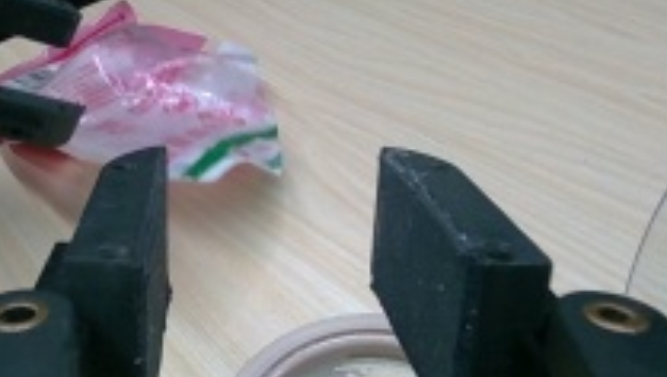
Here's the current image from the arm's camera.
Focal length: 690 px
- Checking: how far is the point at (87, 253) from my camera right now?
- Approx. 2.8 inches.
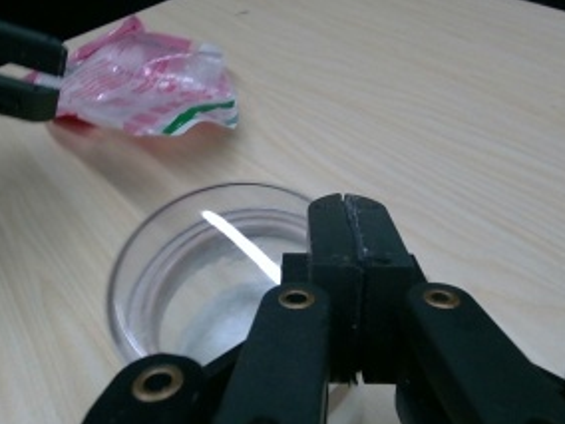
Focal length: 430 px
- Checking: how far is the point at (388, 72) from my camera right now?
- Approx. 15.1 inches.
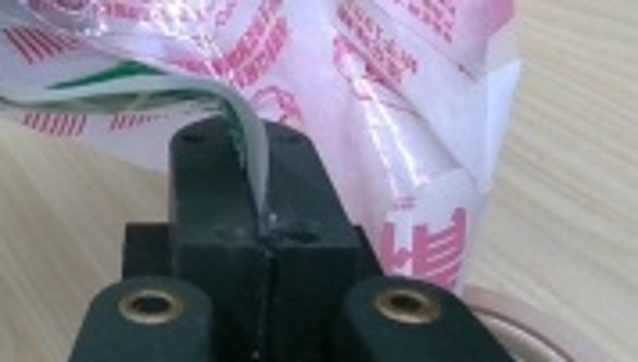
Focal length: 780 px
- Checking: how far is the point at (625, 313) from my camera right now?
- Approx. 11.1 inches.
